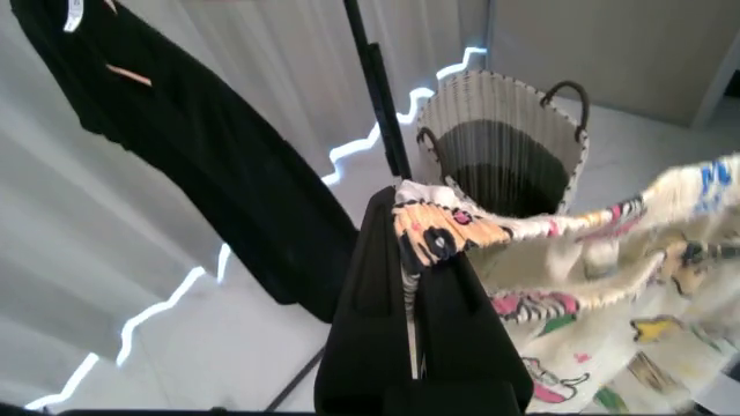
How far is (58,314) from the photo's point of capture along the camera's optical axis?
111.9cm

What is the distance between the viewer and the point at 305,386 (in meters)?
1.034

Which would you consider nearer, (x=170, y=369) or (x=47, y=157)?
(x=47, y=157)

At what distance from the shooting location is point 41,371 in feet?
3.939

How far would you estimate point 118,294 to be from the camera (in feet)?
4.177

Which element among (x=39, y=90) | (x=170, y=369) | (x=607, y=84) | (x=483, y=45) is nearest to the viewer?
(x=39, y=90)

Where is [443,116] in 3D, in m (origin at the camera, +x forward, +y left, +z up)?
(1.024, -0.208, 0.253)

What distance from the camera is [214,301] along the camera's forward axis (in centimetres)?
128.1

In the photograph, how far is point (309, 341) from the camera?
1110 millimetres

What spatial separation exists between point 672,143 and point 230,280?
1.543 m

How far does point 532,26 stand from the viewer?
141.6 centimetres

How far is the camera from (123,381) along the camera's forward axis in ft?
3.860

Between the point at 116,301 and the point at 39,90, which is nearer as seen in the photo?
the point at 39,90

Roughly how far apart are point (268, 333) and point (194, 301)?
33.2cm

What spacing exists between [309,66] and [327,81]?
103 mm

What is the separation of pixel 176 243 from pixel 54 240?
33.4 centimetres

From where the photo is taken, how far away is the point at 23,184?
36.17 inches

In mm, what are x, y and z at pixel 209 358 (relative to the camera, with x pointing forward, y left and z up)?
(1156, 481, -460)

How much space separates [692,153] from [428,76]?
0.997 meters

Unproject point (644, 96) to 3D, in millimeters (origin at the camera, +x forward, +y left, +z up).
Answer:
(1286, -955, 388)

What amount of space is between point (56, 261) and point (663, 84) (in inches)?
76.70

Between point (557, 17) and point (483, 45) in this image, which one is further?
point (483, 45)

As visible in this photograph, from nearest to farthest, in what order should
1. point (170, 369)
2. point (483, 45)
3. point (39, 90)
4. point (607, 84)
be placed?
point (39, 90)
point (170, 369)
point (607, 84)
point (483, 45)
